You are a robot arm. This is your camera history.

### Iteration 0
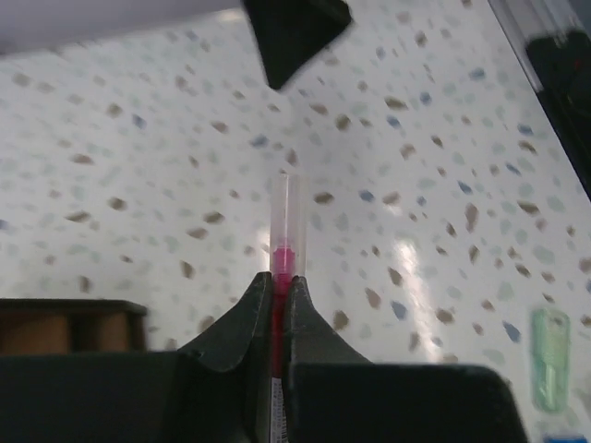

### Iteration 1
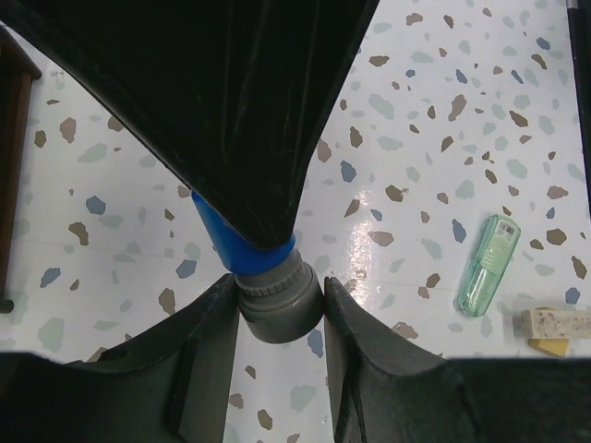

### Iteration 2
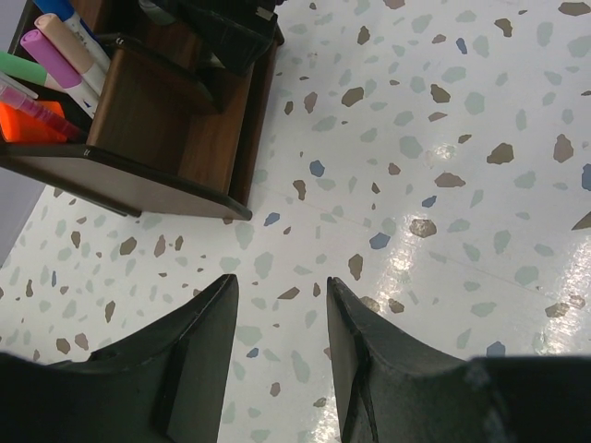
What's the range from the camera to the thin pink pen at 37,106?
About 22.4 cm.

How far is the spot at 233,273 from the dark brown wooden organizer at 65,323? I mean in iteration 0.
~14.7 cm

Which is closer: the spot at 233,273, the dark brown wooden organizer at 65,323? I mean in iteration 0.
The dark brown wooden organizer at 65,323 is closest.

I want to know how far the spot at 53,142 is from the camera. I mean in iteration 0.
Approximately 43.5 cm.

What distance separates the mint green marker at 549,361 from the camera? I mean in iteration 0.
Roughly 30.5 cm.

